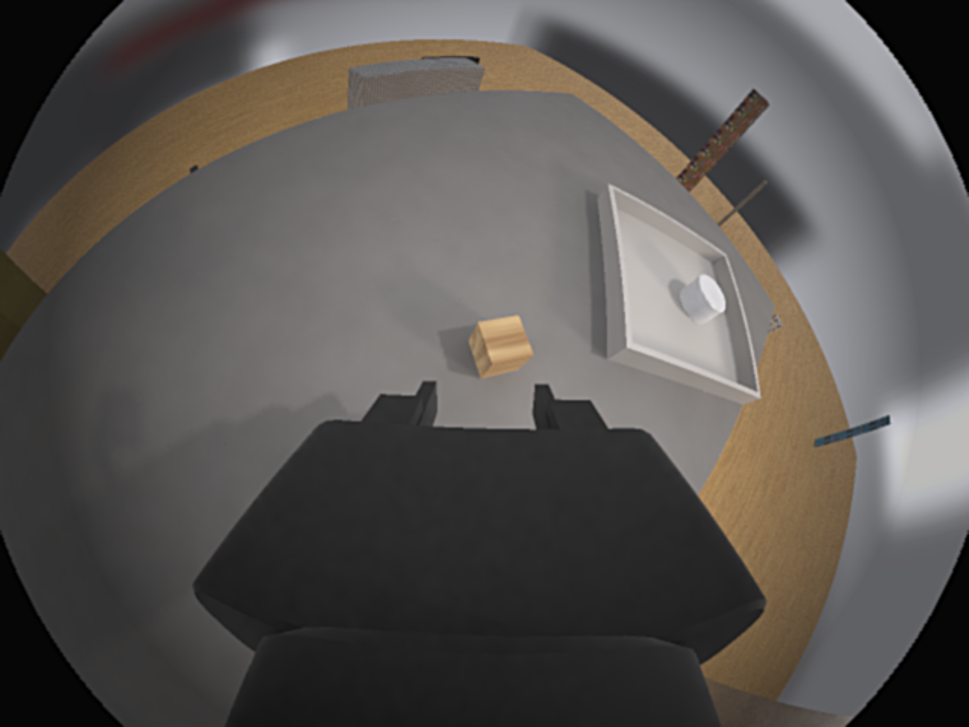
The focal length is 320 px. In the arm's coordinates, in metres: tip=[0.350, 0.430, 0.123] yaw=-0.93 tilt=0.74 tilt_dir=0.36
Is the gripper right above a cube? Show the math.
Cube: at (500, 346)
Spot straight below the gripper: (457, 423)
Error right in the picture ~ 0.020 m
Error up in the picture ~ 0.047 m
Picture right, in the arm's axes = (cos(yaw), sin(yaw)) = (cos(-0.93), sin(-0.93)) = (0.598, -0.802)
Picture up, in the arm's axes = (-sin(yaw), cos(yaw)) = (0.802, 0.598)
Move = error right * picture right + error up * picture up = 0.020 * (0.598, -0.802) + 0.047 * (0.802, 0.598) = (0.050, 0.012) m
New position = tip + move = (0.350, 0.430) + (0.050, 0.012) = (0.400, 0.442) m
Distance to move = sqrt(0.050**2 + 0.012**2) = 0.051 m
Lined up (within 0.02 m)? 0.051 >= 0.02, so no
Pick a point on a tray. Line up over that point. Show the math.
Tray: at (660, 306)
Spot straight below the gripper: (457, 423)
Error right in the picture ~ 0.212 m
Error up in the picture ~ 0.137 m
Picture right, in the arm's axes = (cos(yaw), sin(yaw)) = (cos(-0.93), sin(-0.93)) = (0.598, -0.802)
Picture up, in the arm's axes = (-sin(yaw), cos(yaw)) = (0.802, 0.598)
Move = error right * picture right + error up * picture up = 0.212 * (0.598, -0.802) + 0.137 * (0.802, 0.598) = (0.237, -0.088) m
New position = tip + move = (0.350, 0.430) + (0.237, -0.088) = (0.587, 0.342) m
Distance to move = sqrt(0.237**2 + (-0.088)**2) = 0.253 m
Lined up to begin with (within 0.02 m)? 0.253 >= 0.02, so no
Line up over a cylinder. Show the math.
Cylinder: at (701, 299)
Spot straight below the gripper: (457, 423)
Error right in the picture ~ 0.255 m
Error up in the picture ~ 0.141 m
Picture right, in the arm's axes = (cos(yaw), sin(yaw)) = (cos(-0.93), sin(-0.93)) = (0.598, -0.802)
Picture up, in the arm's axes = (-sin(yaw), cos(yaw)) = (0.802, 0.598)
Move = error right * picture right + error up * picture up = 0.255 * (0.598, -0.802) + 0.141 * (0.802, 0.598) = (0.266, -0.120) m
New position = tip + move = (0.350, 0.430) + (0.266, -0.120) = (0.616, 0.310) m
Distance to move = sqrt(0.266**2 + (-0.120)**2) = 0.292 m
Lined up to begin with (within 0.02 m)? 0.292 >= 0.02, so no
